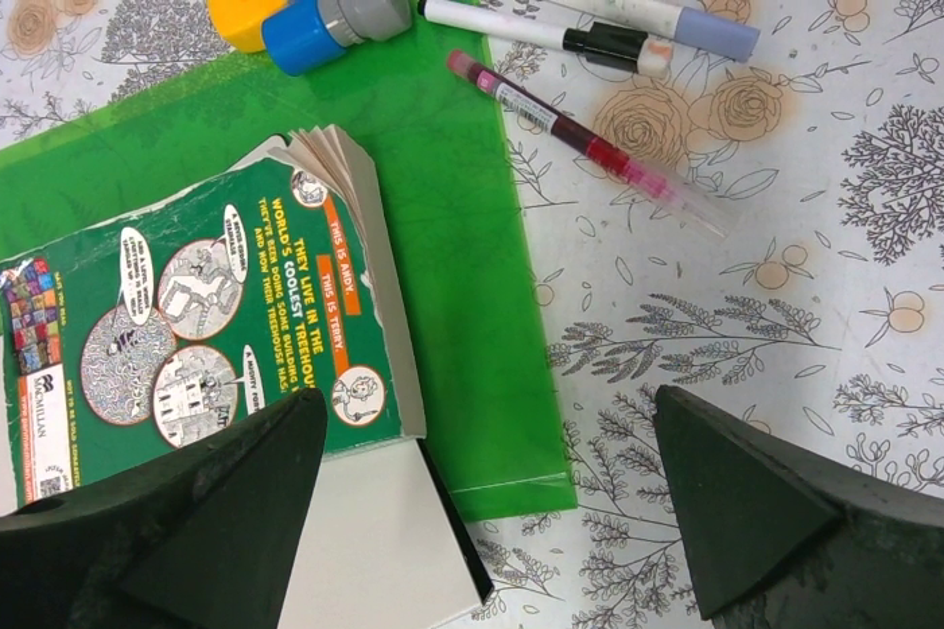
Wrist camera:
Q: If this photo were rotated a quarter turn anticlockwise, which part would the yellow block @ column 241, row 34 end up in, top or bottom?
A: bottom
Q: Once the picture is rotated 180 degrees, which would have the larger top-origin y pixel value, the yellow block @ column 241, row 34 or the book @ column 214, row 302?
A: the yellow block
